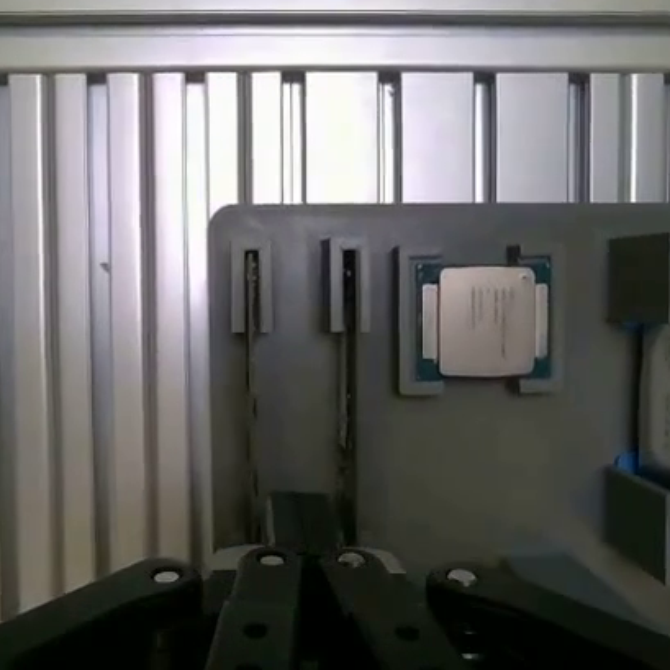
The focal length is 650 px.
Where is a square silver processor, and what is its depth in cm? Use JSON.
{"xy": [487, 315], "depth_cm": 24.6}
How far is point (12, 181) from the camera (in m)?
0.263
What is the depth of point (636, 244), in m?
0.240
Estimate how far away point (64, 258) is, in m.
0.265
